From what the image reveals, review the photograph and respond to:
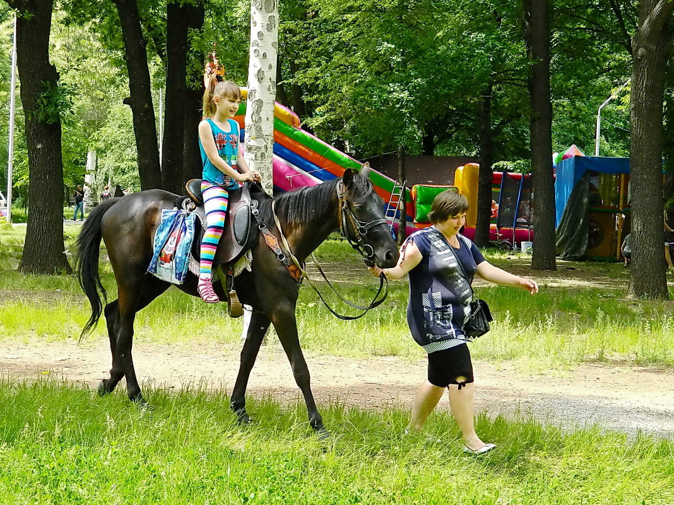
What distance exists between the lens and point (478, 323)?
18.4ft

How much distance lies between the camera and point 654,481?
514 cm

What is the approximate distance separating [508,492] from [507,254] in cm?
2191

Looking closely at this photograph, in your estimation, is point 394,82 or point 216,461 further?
point 394,82

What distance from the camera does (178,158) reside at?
19125 millimetres

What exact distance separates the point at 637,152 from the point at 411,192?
15181mm

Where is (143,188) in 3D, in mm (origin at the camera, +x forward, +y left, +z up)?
(18438, 4296, 1430)

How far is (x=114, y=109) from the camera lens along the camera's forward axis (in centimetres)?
5434

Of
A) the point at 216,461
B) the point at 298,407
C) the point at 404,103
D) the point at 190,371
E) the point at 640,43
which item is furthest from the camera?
the point at 404,103

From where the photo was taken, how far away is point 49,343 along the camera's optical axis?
9.87 metres

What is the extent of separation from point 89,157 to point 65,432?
6304 cm

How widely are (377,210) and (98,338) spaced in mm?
5862

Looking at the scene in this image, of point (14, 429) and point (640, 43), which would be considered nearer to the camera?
point (14, 429)

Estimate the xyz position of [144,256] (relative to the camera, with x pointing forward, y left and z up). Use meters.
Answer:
(6.83, 1.59, -0.03)

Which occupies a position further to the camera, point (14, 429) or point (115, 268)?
point (115, 268)

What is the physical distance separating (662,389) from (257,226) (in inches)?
188

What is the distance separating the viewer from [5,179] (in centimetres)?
5569

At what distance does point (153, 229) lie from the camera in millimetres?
6789

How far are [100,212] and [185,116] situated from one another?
14.4 meters

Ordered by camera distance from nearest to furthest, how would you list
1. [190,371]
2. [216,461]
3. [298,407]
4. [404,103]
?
[216,461], [298,407], [190,371], [404,103]

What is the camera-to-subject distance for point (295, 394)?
25.3 feet

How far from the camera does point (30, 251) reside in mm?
16219

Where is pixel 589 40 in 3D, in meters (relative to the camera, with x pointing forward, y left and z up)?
(21.53, -6.54, 5.50)
